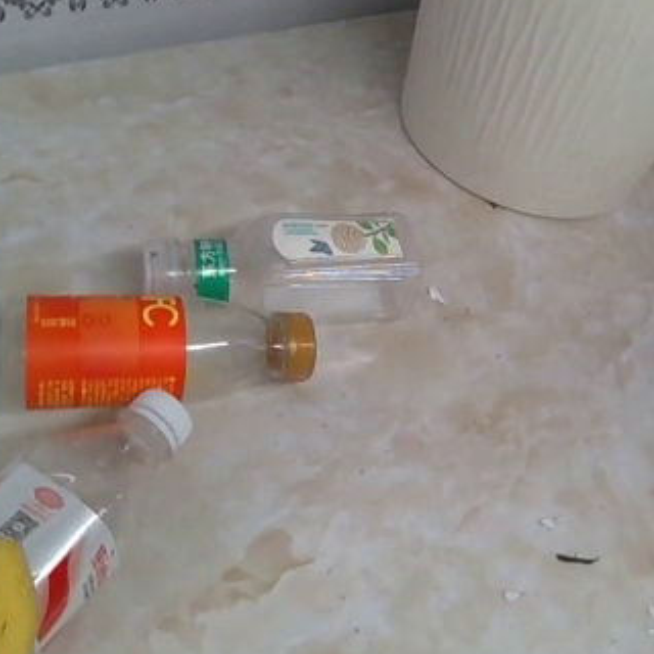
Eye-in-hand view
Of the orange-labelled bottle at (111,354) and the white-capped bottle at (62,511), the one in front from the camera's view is the white-capped bottle.
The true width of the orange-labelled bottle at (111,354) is 4.6 cm.
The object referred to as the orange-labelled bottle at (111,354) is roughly 17.2 cm long.
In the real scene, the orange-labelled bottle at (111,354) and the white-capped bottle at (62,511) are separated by 8.8 cm, point to point.
